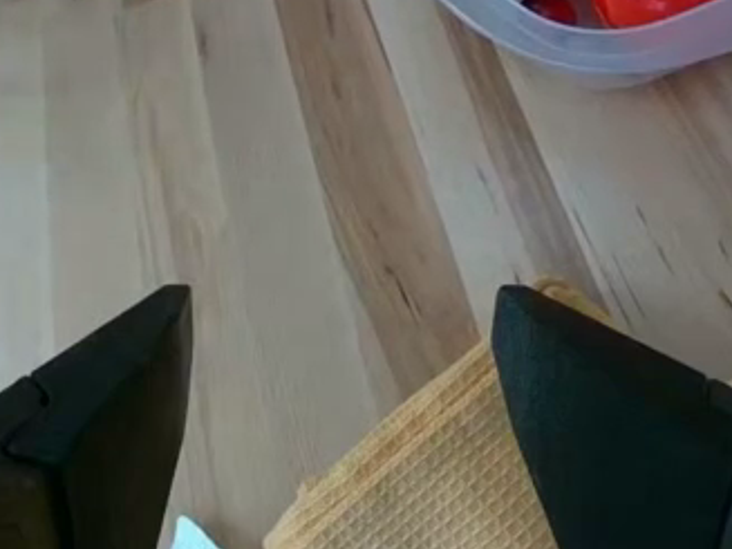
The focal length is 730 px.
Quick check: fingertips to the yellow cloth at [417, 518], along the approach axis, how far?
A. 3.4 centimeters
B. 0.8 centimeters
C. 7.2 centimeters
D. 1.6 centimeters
C

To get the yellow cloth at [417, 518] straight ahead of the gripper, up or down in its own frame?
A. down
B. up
A

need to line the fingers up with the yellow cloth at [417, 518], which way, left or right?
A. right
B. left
A

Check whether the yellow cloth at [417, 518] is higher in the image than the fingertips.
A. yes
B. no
B

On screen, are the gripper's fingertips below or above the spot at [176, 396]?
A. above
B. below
A

